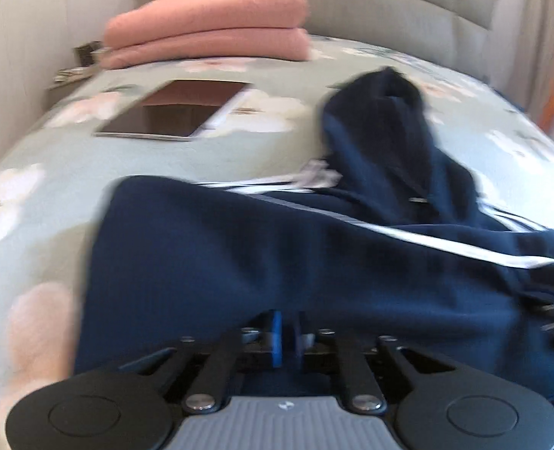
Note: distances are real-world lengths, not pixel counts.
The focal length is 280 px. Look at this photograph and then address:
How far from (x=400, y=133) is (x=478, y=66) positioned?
148.6 cm

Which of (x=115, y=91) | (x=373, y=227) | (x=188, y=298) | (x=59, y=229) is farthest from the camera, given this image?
(x=115, y=91)

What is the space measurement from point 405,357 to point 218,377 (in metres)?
0.059

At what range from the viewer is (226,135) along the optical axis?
12.80 inches

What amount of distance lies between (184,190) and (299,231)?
0.240ft

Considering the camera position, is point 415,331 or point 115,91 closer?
point 415,331

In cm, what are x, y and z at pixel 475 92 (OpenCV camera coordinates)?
(77.2, -54.8, 83.8)

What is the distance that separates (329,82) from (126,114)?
0.392 metres

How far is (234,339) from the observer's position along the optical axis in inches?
3.65

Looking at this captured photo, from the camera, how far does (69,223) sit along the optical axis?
8.37 inches

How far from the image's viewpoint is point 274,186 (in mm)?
244

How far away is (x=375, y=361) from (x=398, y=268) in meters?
0.089

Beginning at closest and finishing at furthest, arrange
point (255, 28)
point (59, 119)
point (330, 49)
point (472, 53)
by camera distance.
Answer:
point (59, 119)
point (255, 28)
point (330, 49)
point (472, 53)

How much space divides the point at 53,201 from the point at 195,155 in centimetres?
16.6

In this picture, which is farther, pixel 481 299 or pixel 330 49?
pixel 330 49

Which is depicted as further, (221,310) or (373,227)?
(373,227)

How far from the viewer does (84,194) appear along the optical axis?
0.789ft

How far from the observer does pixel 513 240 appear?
20.3cm

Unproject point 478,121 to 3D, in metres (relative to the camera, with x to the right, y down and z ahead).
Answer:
(0.485, -0.266, 0.534)

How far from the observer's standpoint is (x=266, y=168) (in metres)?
0.280

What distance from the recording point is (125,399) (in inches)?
2.05

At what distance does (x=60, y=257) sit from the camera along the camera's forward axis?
0.186 meters

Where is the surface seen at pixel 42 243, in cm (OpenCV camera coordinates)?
(-21.3, 1.1, 19.4)
